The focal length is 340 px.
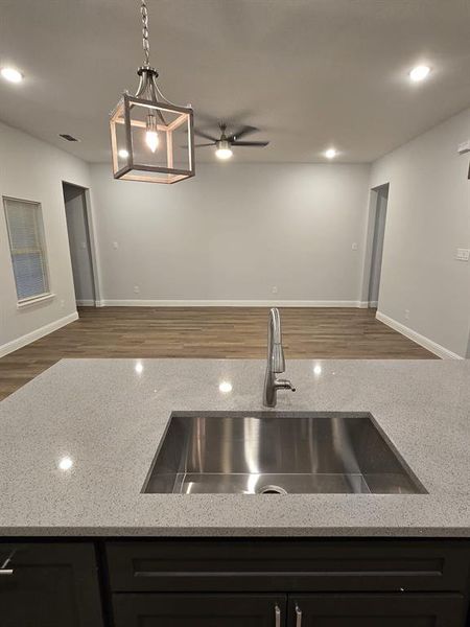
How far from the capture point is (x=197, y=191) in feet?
20.4

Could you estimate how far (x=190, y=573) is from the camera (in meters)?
0.70

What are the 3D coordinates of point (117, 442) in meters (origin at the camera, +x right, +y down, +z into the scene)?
(-0.32, 0.35, 0.92)

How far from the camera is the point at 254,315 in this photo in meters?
5.90

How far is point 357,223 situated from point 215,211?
8.76 ft

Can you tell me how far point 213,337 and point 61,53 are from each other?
10.8 ft

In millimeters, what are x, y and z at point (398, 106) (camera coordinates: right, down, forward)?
(1640, -2080, 3365)

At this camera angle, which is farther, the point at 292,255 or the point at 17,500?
the point at 292,255

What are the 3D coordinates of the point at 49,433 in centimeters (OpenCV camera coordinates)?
(-53, 34, 97)

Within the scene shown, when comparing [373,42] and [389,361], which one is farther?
[373,42]

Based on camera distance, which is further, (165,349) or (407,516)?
(165,349)

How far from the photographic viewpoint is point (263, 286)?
6570mm

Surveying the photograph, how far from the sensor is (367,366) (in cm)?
147

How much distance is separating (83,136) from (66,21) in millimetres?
2625

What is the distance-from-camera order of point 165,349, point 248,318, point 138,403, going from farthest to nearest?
point 248,318
point 165,349
point 138,403

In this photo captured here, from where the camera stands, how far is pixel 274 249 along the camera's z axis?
6.41 metres

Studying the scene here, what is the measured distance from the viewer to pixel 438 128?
394cm

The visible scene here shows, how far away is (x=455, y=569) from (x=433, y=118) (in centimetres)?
444

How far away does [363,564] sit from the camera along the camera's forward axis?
69 centimetres

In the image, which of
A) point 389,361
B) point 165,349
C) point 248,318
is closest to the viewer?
point 389,361

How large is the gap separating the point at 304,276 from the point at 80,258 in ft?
14.2

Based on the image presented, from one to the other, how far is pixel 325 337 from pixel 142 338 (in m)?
2.55

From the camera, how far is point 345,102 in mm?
3301
